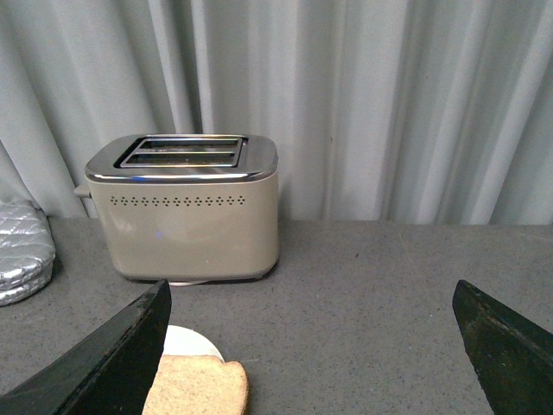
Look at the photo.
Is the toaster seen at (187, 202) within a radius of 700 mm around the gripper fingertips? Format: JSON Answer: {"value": true}
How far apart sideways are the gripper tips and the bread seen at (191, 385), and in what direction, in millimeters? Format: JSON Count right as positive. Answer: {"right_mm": -96}
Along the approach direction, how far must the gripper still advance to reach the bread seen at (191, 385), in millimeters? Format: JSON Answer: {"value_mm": 138}
